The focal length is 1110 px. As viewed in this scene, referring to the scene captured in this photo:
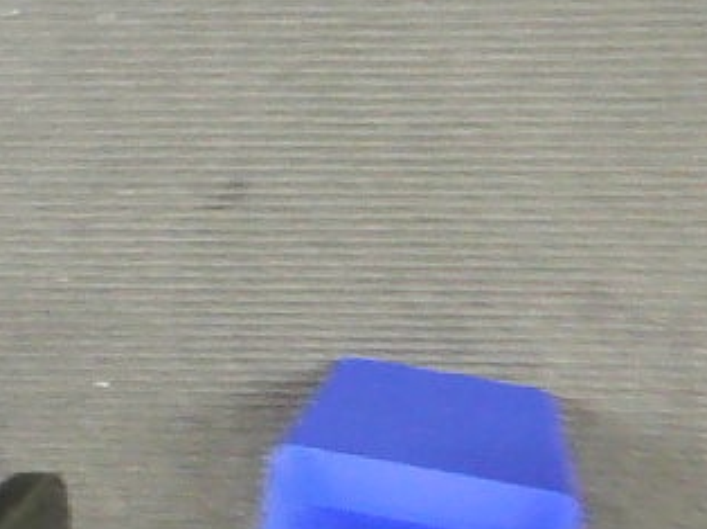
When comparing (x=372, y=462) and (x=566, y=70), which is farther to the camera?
(x=566, y=70)

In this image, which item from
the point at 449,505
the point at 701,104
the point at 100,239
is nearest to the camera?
the point at 449,505

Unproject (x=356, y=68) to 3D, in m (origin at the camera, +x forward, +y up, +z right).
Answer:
(0.228, 0.040, 0.001)

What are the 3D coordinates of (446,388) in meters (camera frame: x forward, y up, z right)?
(0.212, -0.024, 0.018)

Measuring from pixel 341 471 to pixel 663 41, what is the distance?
114mm

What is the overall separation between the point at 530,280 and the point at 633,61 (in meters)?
0.05

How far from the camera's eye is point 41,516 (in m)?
0.11

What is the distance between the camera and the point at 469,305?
0.751 feet

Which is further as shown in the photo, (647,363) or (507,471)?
(647,363)

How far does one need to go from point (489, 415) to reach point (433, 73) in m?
0.07

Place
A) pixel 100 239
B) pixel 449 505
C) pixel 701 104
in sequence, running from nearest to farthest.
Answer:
1. pixel 449 505
2. pixel 701 104
3. pixel 100 239

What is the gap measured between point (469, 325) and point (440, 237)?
0.063 ft

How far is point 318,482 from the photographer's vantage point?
159 millimetres

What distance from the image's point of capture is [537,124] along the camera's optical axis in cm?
22.4

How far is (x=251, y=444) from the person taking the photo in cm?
23.9

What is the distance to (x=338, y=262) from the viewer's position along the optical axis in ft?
0.76

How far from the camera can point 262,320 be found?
9.29 inches

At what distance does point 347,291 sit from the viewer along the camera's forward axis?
0.23 meters

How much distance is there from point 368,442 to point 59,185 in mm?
107

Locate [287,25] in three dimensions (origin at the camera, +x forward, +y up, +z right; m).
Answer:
(0.230, 0.049, -0.013)

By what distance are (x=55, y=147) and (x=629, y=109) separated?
119 mm

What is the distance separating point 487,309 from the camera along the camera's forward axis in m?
0.23

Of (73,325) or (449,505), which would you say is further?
(73,325)
